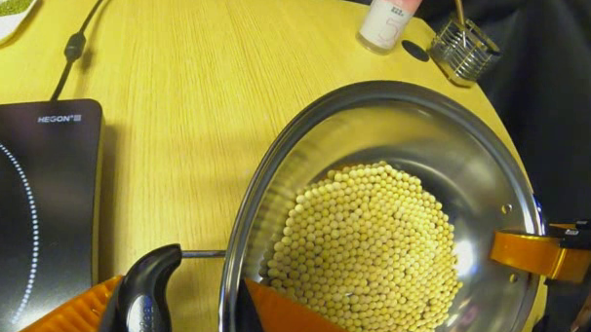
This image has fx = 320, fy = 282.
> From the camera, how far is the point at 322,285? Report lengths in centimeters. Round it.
19 cm, roughly.
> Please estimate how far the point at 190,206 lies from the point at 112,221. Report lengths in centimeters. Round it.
About 6 cm.
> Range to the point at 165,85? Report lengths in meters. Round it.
Its depth is about 0.27 m.
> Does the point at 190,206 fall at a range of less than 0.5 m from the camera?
yep
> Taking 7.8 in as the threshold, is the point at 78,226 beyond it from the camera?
nope
